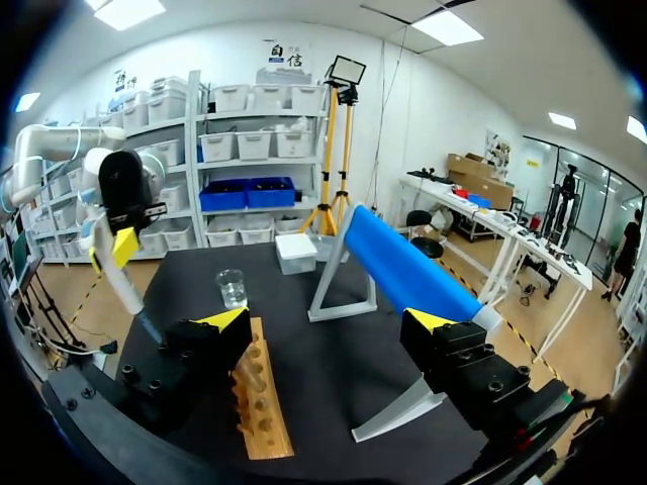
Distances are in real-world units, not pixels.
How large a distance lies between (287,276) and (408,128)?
8.797 ft

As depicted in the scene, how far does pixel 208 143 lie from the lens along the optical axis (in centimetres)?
139.7

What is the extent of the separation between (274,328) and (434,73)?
3.515 meters

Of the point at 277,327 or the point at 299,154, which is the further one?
the point at 299,154

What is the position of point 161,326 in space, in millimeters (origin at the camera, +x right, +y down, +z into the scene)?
(-396, 217, 357)

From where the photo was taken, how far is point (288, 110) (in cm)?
151.4

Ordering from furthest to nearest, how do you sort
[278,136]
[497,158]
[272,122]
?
[497,158] > [272,122] > [278,136]

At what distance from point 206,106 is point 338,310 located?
2.064 m

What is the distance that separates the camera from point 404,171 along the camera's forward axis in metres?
2.703

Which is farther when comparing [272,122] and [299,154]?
[272,122]

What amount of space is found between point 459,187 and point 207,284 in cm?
243.6

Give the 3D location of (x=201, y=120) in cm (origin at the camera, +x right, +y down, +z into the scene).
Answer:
(-103.7, -94.6, 134.2)

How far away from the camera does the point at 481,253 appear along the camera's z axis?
2.385 metres

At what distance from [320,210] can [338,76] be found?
1166 millimetres

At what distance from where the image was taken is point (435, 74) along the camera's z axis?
2150 mm

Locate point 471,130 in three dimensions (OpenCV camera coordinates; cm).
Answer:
(247.2, -180.5, 272.4)

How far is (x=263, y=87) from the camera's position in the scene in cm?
137.9

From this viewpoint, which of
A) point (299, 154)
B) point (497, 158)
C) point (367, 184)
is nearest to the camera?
point (299, 154)

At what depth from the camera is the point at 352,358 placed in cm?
36.7

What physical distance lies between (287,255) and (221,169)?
1.930 meters

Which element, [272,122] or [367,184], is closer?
[272,122]

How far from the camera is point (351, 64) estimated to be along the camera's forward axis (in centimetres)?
124.3

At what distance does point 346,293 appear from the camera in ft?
1.789
